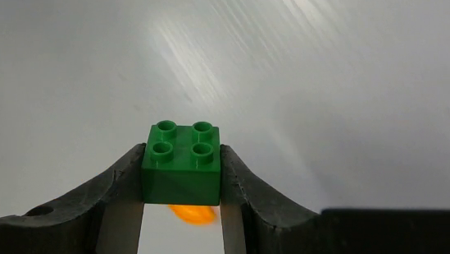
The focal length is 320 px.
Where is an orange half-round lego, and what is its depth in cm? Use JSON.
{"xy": [192, 214], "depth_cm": 25.9}
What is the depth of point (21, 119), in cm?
33.3
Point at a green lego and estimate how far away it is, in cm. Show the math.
Position in the image: (181, 163)
Edge pixels: (179, 204), (182, 126)
Apparent size = √((182 − 179)² + (204 − 126)²) = 78 px
True size ≈ 3.4 cm
Distance from the camera = focal length × true size ÷ apparent size = 320 × 3.4 ÷ 78 = 13.9 cm
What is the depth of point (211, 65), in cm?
24.0
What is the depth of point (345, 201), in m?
0.214
